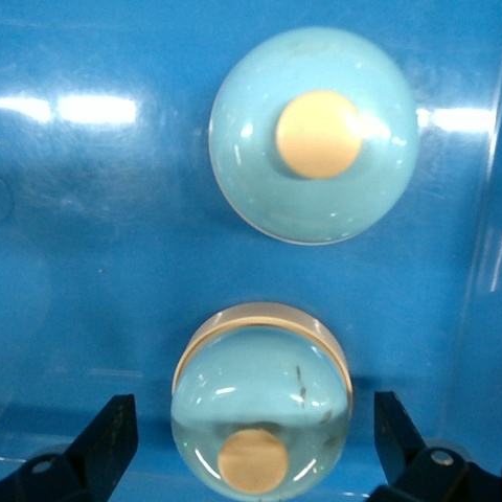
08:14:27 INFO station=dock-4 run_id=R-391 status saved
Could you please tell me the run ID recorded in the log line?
The run ID is R-391.
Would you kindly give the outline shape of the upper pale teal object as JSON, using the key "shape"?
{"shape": "circle"}
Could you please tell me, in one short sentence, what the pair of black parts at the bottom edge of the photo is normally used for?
They look like gripper fingers, which are normally used for grasping and holding objects.
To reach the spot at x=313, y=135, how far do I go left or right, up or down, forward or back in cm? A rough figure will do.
It needs 2 cm to the right, 9 cm up and 6 cm back.
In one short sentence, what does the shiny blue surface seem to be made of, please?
The shiny blue surface seems to be made of plastic.
